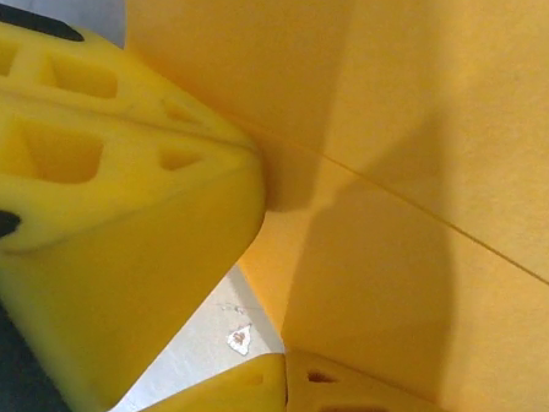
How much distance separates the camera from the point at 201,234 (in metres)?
0.06

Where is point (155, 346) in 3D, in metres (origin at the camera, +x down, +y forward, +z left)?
(0.019, 0.065, 0.016)

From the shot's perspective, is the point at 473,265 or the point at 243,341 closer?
the point at 473,265

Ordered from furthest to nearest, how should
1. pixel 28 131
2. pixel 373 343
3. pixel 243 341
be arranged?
1. pixel 243 341
2. pixel 373 343
3. pixel 28 131

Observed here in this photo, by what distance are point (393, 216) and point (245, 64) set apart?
0.03m

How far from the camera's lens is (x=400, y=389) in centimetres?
7.4

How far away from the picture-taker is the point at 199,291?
0.07 metres

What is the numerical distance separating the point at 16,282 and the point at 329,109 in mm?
42

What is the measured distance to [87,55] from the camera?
72 millimetres

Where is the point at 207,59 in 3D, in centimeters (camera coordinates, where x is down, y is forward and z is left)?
(-2.3, 7.4, 1.0)

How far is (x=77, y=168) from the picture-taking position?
60 mm

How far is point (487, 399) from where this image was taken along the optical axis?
6.8 centimetres

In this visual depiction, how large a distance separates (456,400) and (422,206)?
1.25 inches

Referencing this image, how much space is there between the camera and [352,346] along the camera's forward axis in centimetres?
8.0

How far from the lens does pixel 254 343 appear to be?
9.9 cm

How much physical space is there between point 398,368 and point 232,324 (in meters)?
0.04

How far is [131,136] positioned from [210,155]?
0.01 metres

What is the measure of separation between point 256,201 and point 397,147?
2.2 cm

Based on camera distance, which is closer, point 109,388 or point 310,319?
point 109,388

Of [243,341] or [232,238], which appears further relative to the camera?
[243,341]

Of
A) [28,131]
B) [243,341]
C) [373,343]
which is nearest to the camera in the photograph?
[28,131]

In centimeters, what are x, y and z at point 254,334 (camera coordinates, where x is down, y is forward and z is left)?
(2.6, 9.7, 0.4)

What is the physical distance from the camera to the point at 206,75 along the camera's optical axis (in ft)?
0.25
